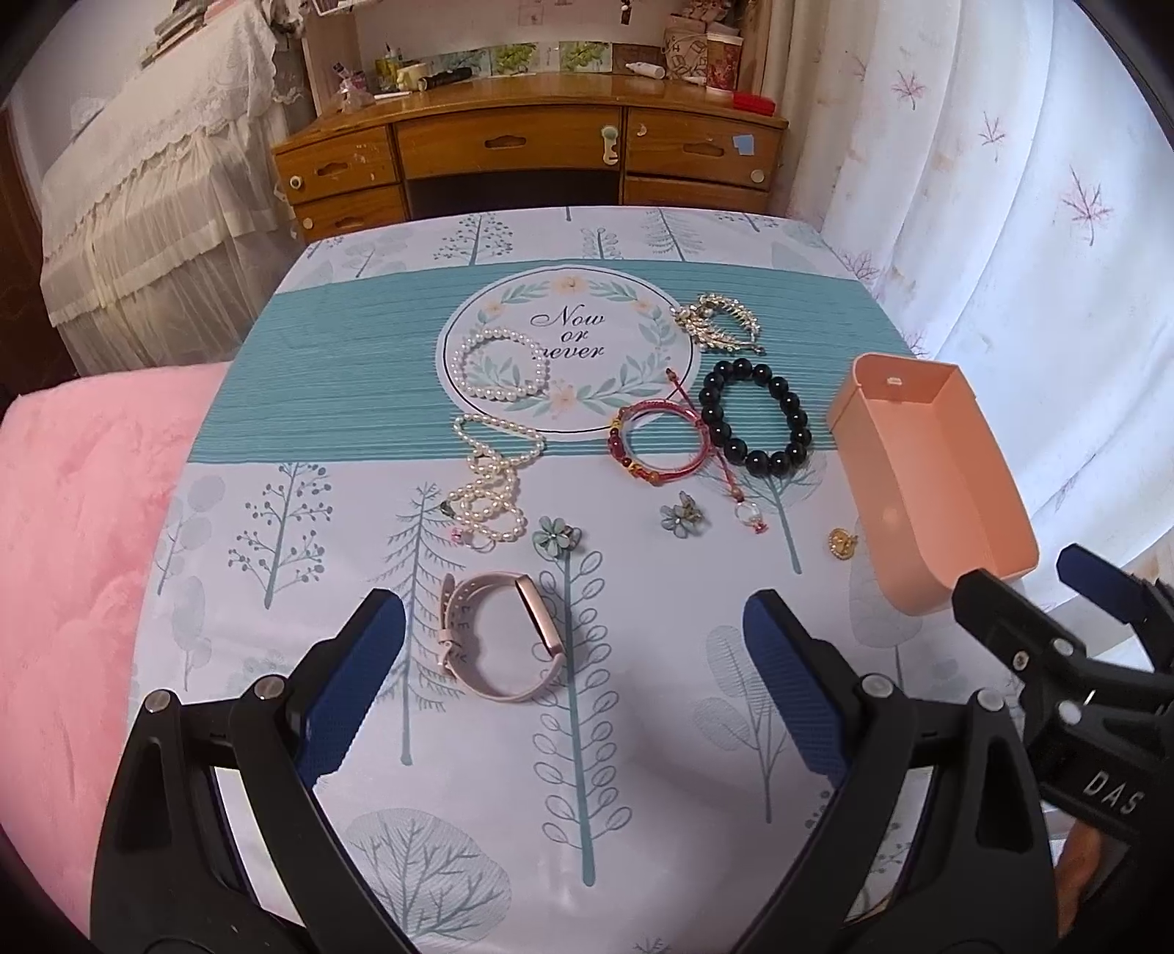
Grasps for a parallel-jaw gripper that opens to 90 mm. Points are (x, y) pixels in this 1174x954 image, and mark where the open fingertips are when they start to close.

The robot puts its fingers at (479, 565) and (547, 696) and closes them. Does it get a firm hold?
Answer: Yes

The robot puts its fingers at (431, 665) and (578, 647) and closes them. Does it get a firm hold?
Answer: Yes

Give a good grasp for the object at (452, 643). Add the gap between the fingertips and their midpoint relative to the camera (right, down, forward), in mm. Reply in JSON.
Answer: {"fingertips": [[429, 687], [561, 589]], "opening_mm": 85, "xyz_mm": [-39, 87, 209]}

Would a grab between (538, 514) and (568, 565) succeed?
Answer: Yes

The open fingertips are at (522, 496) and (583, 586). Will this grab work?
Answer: Yes

